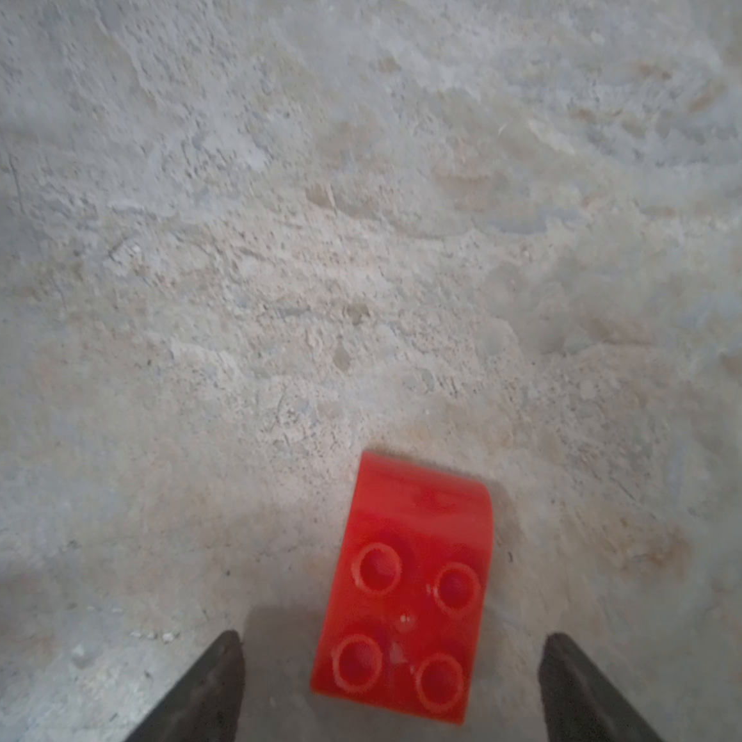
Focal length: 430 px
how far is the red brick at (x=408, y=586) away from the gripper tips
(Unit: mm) 15 millimeters
